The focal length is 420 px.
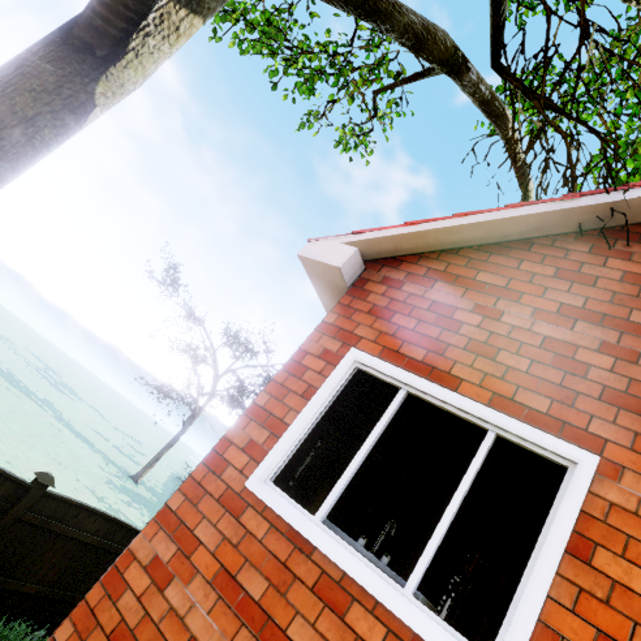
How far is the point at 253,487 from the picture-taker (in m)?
3.18

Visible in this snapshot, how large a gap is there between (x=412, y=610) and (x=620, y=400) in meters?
1.86

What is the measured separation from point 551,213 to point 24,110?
13.4ft

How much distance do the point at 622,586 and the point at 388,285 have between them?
2798 millimetres

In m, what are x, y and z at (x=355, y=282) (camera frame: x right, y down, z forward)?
(0.38, -0.40, 4.29)

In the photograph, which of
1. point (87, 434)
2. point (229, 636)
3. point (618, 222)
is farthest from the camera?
point (87, 434)

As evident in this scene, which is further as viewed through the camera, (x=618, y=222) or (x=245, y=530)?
(x=618, y=222)

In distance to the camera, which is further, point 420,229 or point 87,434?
point 87,434

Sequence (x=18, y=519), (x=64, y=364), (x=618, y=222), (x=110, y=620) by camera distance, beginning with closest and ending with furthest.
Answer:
(x=110, y=620) → (x=618, y=222) → (x=18, y=519) → (x=64, y=364)

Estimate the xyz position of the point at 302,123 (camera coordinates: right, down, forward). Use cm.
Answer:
(-38, -476, 1001)

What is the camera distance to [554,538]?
7.49 feet

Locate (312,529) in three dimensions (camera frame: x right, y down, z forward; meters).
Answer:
(-0.04, 1.39, 2.82)

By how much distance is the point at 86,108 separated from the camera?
10.1 ft

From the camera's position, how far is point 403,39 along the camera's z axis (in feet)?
14.0

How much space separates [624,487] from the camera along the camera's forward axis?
7.62ft

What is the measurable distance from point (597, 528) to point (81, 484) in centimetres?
2167

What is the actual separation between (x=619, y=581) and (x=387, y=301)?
8.51 feet

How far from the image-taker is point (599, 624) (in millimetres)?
2015

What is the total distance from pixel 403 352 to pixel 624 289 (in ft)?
6.03

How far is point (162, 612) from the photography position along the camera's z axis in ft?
9.42

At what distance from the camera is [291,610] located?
2591 millimetres

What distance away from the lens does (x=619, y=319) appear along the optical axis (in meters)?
2.98
